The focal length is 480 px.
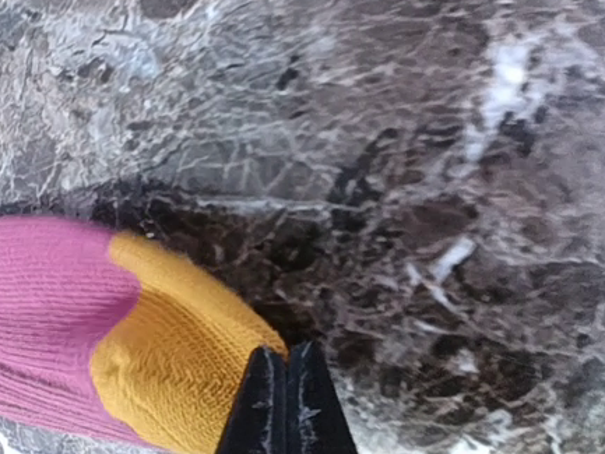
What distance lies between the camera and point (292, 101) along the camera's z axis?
0.098 m

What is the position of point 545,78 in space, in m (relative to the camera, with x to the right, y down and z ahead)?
(0.050, -0.029, 0.085)

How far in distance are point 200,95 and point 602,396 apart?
119 mm

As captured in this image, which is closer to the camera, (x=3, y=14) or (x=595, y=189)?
(x=595, y=189)

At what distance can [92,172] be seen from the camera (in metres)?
0.112

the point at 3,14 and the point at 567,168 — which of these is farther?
the point at 3,14

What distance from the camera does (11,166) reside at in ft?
0.388

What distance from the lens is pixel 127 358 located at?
111 mm

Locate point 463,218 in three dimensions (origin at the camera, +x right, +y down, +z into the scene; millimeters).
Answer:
(33, -2, 96)

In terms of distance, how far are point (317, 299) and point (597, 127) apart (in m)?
0.071

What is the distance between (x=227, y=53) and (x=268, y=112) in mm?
16

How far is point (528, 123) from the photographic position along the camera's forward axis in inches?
3.48

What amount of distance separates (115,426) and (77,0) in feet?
0.381

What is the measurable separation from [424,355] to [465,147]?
0.154 feet

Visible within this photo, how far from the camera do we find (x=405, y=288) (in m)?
0.102

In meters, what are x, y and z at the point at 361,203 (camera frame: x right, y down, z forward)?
(0.012, -0.005, 0.100)

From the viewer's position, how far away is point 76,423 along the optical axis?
12.6cm

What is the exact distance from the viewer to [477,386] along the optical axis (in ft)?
0.339

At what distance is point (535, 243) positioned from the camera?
0.306ft
